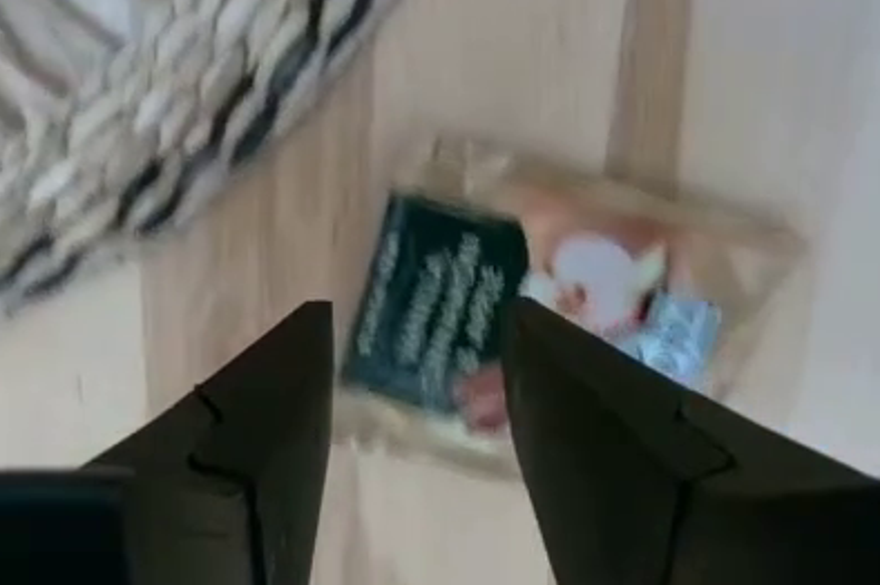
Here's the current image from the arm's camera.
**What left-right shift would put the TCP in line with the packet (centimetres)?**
right: 2.0 cm

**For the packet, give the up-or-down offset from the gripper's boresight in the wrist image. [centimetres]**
up: 0.4 cm

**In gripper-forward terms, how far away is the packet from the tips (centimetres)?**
around 3.5 cm

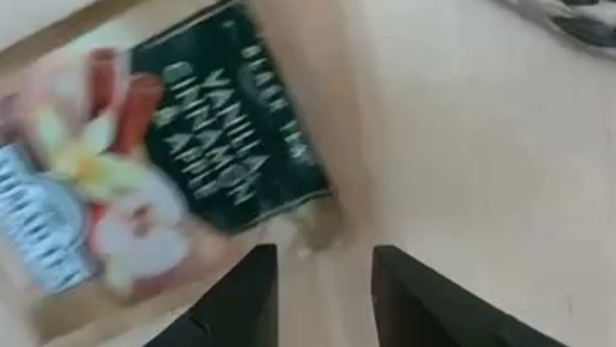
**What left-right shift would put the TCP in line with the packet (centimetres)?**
left: 4.4 cm

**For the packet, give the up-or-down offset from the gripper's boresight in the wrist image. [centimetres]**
up: 1.8 cm

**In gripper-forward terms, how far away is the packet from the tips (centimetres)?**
around 1.4 cm

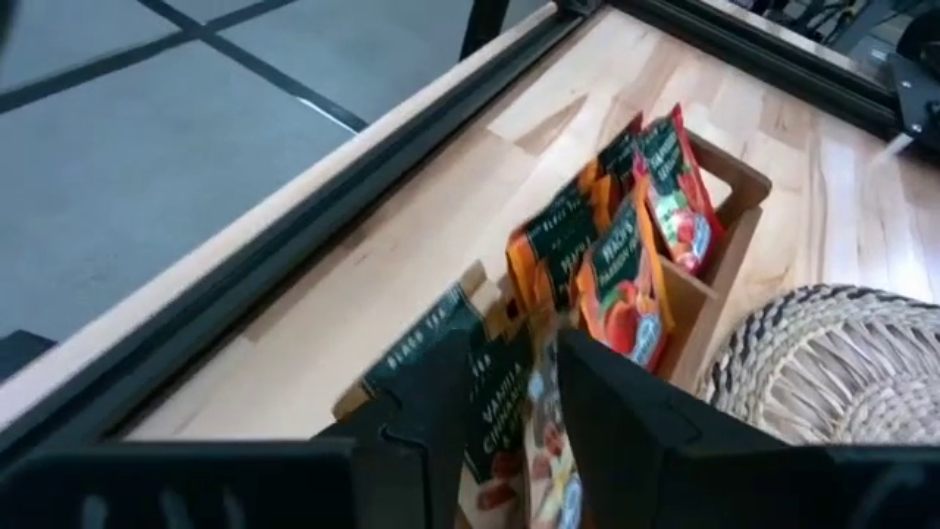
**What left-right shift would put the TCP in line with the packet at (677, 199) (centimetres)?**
right: 8.4 cm

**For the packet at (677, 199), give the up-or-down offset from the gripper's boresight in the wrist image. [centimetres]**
up: 1.1 cm

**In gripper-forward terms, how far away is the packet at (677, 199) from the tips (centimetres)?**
around 12.1 cm

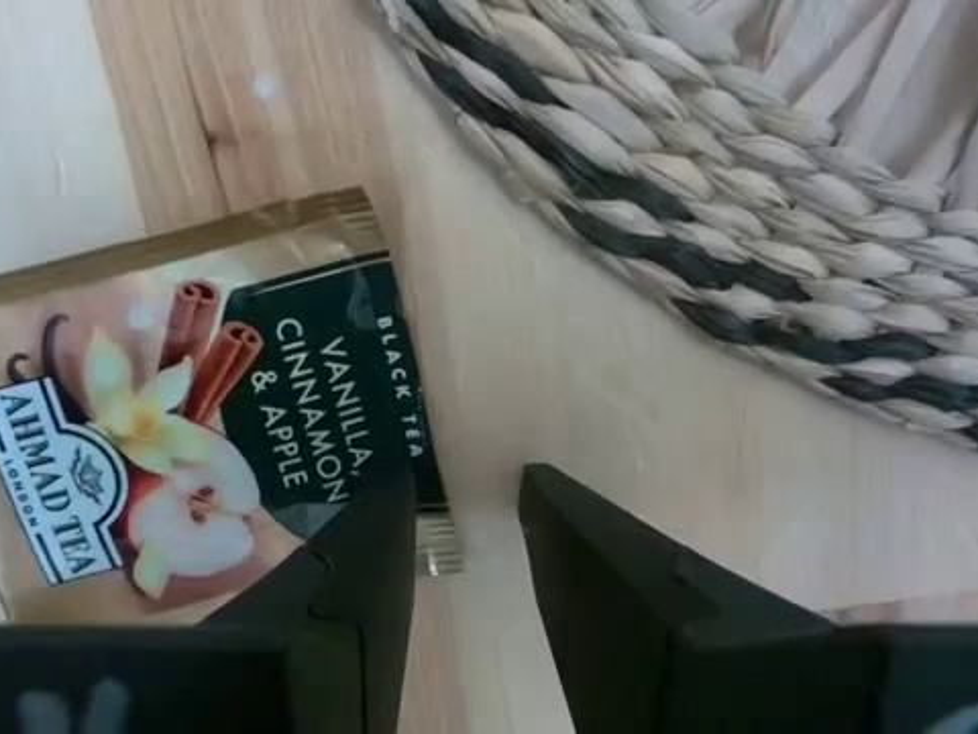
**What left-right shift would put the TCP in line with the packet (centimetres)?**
left: 4.5 cm

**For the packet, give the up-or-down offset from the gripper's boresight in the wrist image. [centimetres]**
up: 2.2 cm

